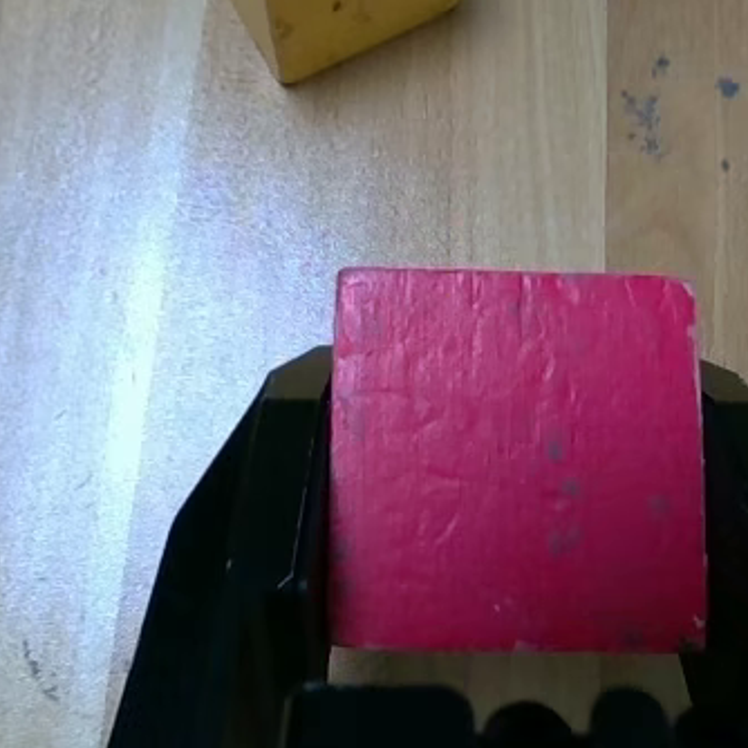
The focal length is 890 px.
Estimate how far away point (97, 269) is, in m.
0.17
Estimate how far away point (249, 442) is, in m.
0.10
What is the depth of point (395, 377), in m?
0.10
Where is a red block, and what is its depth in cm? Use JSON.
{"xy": [513, 502], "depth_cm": 10.0}
